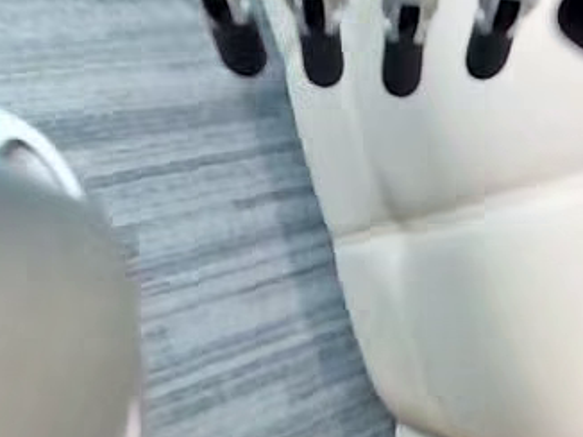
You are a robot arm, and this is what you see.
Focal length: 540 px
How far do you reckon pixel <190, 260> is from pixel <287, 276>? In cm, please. roughly 10.6 centimetres
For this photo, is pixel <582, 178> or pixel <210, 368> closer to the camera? pixel <582, 178>
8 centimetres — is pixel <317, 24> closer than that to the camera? no
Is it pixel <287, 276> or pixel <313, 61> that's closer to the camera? pixel <313, 61>
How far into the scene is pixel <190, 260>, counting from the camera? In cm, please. roughly 59.1 centimetres
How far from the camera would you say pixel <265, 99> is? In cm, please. roughly 62.7 centimetres
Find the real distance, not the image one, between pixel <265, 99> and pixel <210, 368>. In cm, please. roughly 29.9 centimetres
